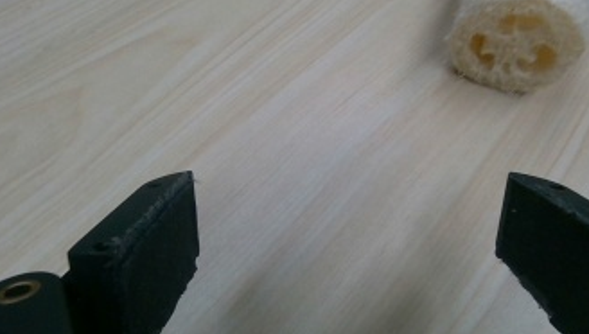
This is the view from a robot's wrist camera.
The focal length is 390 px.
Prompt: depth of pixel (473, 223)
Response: approximately 0.134 meters

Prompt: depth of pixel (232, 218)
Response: approximately 0.138 meters

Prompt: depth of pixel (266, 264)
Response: approximately 0.129 meters

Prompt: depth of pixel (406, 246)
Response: approximately 0.131 meters

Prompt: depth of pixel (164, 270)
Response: approximately 0.077 meters

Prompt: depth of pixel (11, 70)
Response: approximately 0.177 meters

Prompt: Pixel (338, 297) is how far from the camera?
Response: approximately 0.123 meters

